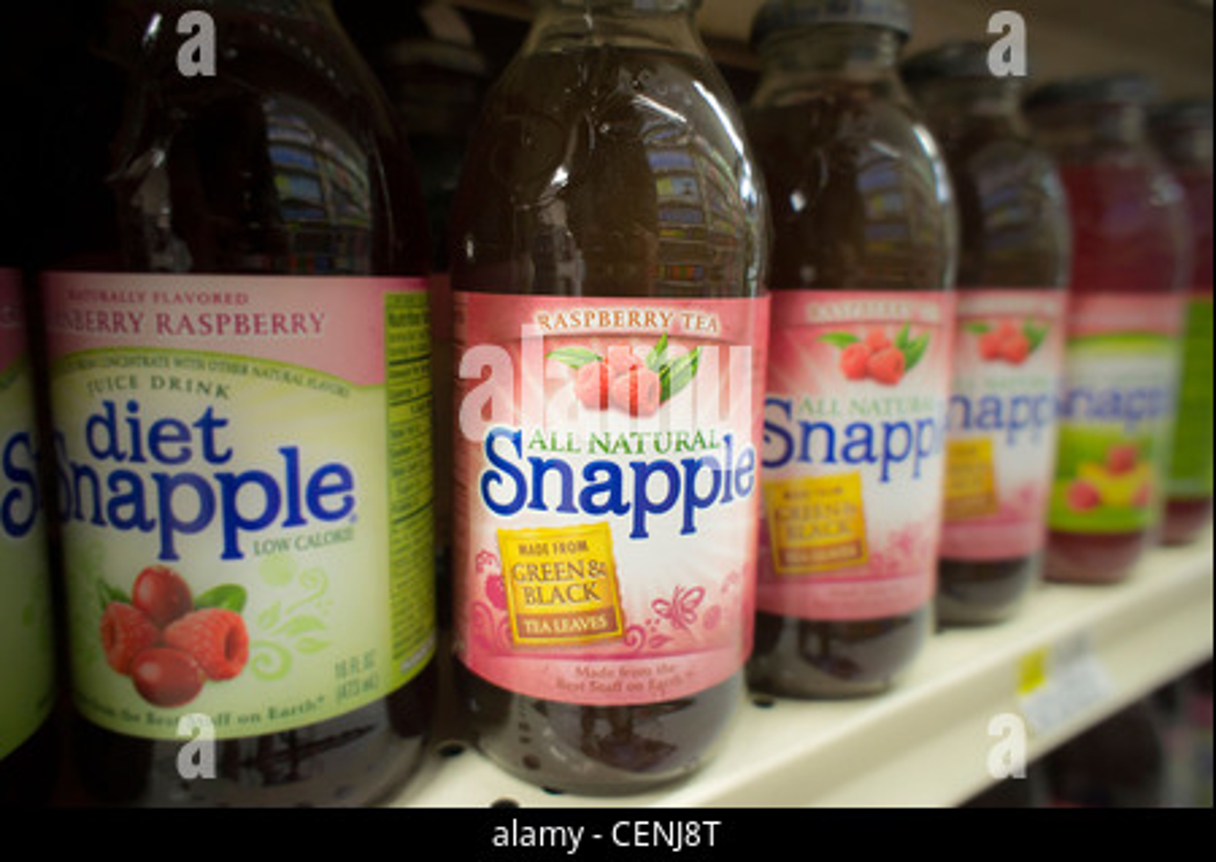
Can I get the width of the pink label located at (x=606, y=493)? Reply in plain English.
I'd estimate 6.5 cm.
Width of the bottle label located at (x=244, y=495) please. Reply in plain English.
About 9.2 cm, judging by the image.
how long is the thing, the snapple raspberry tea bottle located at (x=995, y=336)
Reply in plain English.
I make the snapple raspberry tea bottle located at (x=995, y=336) about 17.5 cm.
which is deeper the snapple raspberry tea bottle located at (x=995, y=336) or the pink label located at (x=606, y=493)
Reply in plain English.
The snapple raspberry tea bottle, it's more distant.
